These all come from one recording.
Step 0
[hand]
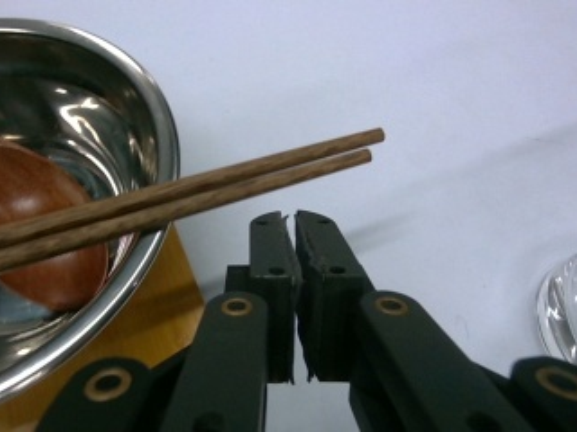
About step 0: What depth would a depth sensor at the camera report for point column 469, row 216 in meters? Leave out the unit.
0.178
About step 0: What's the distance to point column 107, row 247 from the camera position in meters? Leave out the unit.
0.140
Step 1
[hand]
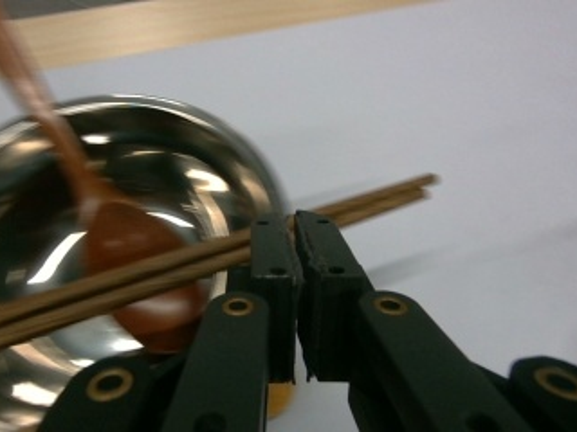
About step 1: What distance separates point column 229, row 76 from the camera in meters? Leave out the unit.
0.252
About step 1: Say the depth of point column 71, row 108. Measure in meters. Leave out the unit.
0.158
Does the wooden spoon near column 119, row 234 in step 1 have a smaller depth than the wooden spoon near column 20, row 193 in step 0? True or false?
false
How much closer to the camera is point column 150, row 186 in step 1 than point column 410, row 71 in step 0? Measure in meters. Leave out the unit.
0.034
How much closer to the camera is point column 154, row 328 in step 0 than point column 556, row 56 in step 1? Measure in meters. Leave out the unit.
0.160
